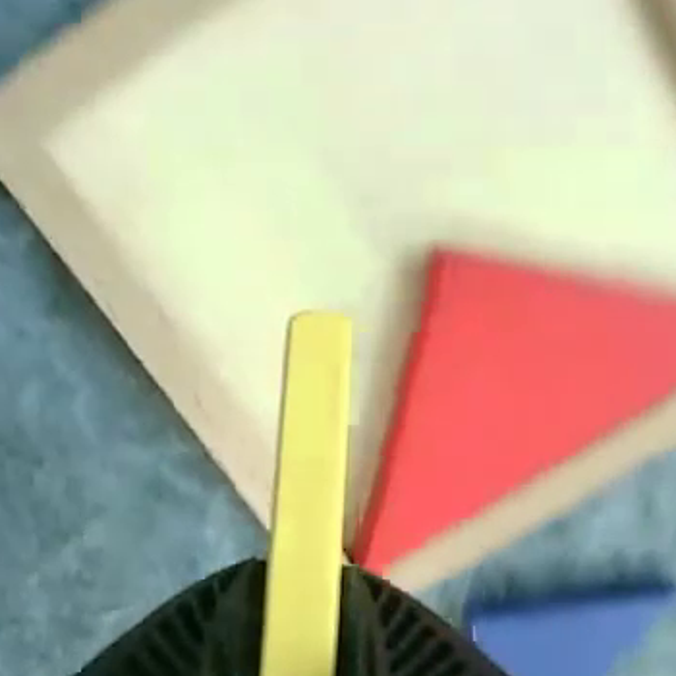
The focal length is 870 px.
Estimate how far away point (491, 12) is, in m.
0.156
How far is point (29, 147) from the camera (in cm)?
15.1
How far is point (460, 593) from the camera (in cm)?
19.4
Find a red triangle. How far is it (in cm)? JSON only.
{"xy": [539, 379], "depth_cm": 17.0}
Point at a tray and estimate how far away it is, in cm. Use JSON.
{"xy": [153, 329], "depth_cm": 16.4}
